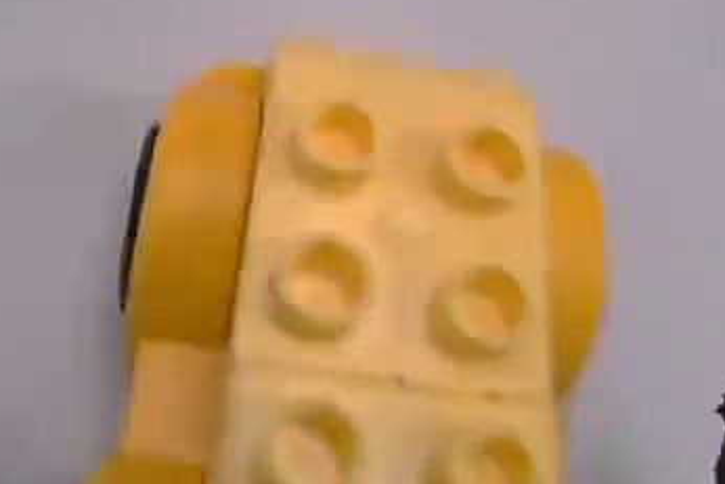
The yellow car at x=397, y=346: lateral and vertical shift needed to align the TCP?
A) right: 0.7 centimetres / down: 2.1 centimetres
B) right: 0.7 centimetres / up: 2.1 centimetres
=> B)
